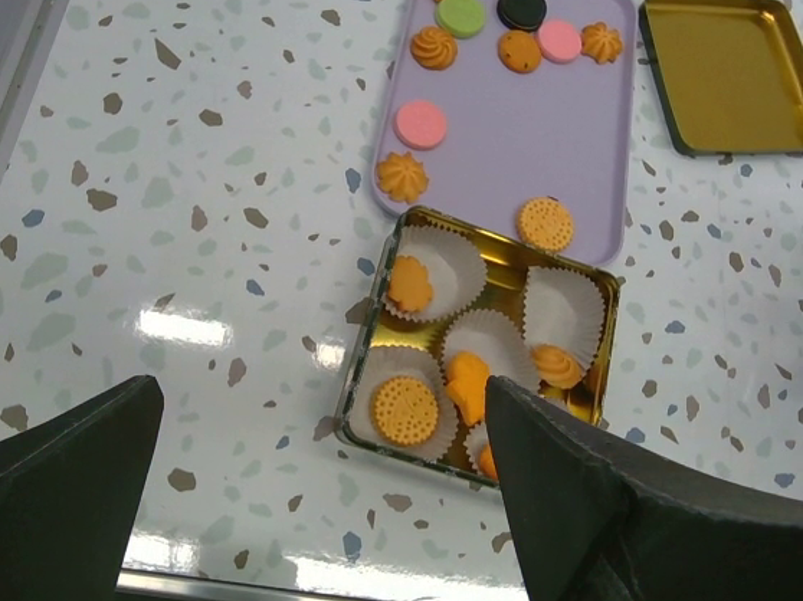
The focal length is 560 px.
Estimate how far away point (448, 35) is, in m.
0.491
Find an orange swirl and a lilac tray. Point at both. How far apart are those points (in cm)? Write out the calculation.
Orange swirl: pixel (433, 48), depth ≈ 48.2 cm
Lilac tray: pixel (546, 131), depth ≈ 49.4 cm
Difference in the image plane ≈ 12.2 cm
Depth difference = 49.4 - 48.2 = 1.2 cm
Total distance = √(difference in the image plane² + depth difference²) = √(12.2² + 1.2²) = 12.3 cm
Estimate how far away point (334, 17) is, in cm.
49.1
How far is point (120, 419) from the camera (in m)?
0.120
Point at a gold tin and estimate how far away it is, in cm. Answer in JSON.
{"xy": [724, 55], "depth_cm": 56.3}
